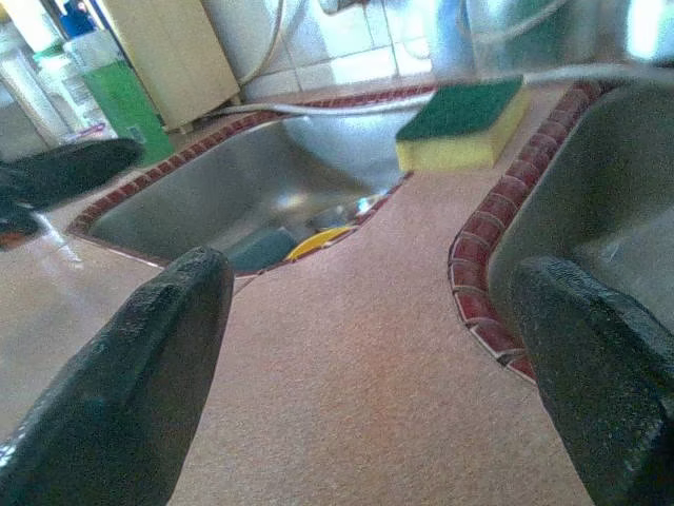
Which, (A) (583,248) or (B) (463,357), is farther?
(A) (583,248)

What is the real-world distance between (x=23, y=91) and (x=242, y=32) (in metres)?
0.502

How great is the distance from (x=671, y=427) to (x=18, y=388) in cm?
28.0

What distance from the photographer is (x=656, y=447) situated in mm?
58

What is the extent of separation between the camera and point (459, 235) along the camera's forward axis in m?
0.211

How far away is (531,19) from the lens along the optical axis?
1.070 feet

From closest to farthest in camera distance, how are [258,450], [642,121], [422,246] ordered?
[258,450]
[422,246]
[642,121]

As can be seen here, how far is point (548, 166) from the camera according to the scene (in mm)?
260

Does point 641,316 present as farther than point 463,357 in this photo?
No

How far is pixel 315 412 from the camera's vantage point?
150mm

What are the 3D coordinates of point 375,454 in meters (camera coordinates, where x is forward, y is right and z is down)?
(0.129, 0.011, 0.063)

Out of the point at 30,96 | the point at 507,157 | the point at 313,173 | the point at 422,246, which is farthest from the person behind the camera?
the point at 30,96

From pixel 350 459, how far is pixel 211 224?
533mm

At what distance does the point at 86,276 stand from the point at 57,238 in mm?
159

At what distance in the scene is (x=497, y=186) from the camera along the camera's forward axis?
0.784 feet

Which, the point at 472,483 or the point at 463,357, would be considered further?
the point at 463,357

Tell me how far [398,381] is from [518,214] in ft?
0.424

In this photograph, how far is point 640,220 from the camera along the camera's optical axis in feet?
1.127

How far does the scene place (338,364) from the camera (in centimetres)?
16.6

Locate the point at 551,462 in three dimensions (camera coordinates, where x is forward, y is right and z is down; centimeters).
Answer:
(11.1, 5.6, 5.6)

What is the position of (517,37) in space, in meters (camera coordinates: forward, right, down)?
(0.337, 0.144, -0.169)

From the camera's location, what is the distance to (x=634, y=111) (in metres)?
0.323

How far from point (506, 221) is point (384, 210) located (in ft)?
0.233
